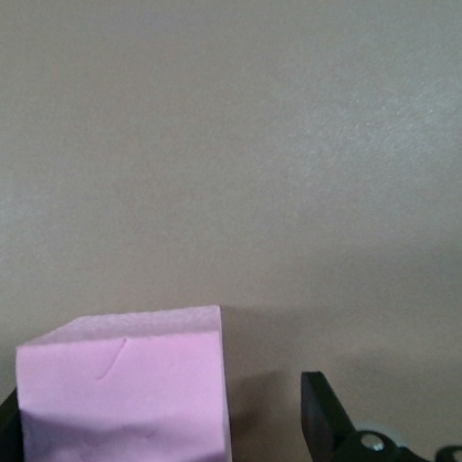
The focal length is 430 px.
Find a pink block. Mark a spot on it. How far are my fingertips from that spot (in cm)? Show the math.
Where the fingertips would meet: pixel (176, 379), depth ≈ 16.4 cm
Pink block: pixel (122, 398), depth ≈ 11.7 cm
Forward = object depth - fingertip depth = 11.7 - 16.4 = -4.7 cm
Right of the fingertips ≈ -1.2 cm
Down from the fingertips ≈ -1.2 cm
Distance = sqrt(forward^2 + right^2 + down^2) = sqrt((-4.7)^2 + (-1.2)^2 + (-1.2)^2) = 5.0 cm
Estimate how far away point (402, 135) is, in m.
0.183
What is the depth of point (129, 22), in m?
0.190
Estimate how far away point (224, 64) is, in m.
0.187
